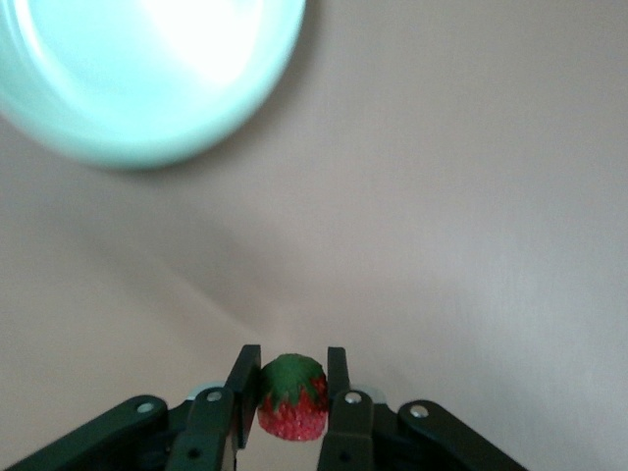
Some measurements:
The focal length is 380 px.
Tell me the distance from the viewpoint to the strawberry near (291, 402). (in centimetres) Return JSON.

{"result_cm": 13.1}

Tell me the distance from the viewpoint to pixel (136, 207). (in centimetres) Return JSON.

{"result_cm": 23.4}

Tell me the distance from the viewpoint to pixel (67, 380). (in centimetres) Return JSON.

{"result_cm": 25.0}

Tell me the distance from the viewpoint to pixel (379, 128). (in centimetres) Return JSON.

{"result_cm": 22.5}

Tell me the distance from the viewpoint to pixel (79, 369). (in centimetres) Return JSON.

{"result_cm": 24.8}

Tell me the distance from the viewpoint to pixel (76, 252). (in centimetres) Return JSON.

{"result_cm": 23.9}

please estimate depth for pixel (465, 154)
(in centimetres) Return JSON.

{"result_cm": 22.5}

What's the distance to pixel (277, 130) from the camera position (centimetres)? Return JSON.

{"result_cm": 22.6}

